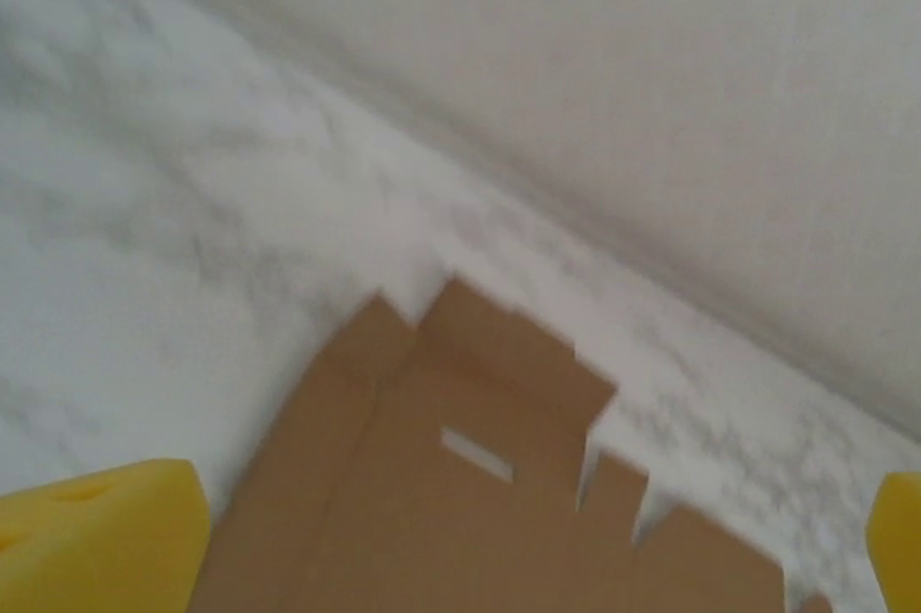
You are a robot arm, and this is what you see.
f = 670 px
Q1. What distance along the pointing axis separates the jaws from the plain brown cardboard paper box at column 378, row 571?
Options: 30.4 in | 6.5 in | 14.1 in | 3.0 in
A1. 6.5 in

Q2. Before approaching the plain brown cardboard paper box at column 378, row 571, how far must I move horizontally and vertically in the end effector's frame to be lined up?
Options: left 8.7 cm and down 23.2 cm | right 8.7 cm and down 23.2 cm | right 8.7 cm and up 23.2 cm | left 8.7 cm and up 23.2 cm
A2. left 8.7 cm and down 23.2 cm

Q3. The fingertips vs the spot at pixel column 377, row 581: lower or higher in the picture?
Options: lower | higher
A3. higher

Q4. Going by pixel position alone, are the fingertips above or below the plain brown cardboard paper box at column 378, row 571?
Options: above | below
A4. above

